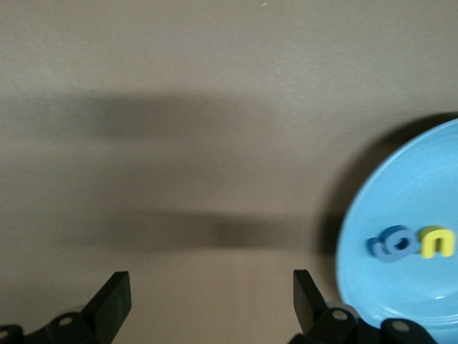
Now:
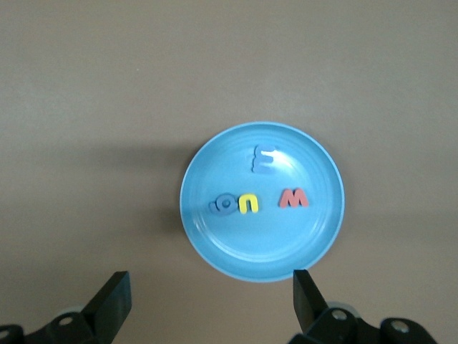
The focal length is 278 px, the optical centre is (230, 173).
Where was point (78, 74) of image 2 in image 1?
[148, 12]
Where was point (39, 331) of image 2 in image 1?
on the gripper
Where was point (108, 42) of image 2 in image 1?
out of view
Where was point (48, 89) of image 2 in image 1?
[89, 43]
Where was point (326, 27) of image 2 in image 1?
out of view
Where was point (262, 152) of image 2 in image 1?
out of view
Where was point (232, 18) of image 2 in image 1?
out of view
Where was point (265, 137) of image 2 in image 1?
out of view
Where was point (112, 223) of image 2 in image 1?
[204, 273]
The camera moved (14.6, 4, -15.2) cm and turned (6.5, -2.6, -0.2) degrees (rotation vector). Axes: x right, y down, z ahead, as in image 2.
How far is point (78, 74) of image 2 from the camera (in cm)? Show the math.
Match in image 1: (148, 12)
Lens distortion: small
Corrected for the turn = (148, 12) rotated by (-6.5, 2.6, 0.2) degrees = (166, 53)
Disparity in x = 166 − 78 = 88 px
Pixels from centre = 166 − 230 = -64 px
Depth = (focal length × move right − pixels from centre × move ahead) / disparity = (278 × 14.6 − (-64) × (-15.2)) / 88 = (4058.8 − 972.8) / 88 = 3086 / 88 = 35.1 cm
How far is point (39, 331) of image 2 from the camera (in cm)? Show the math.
Match in image 1: it moves with the camera, so can't triangulate
Depth by eye ≈ 10.5 cm
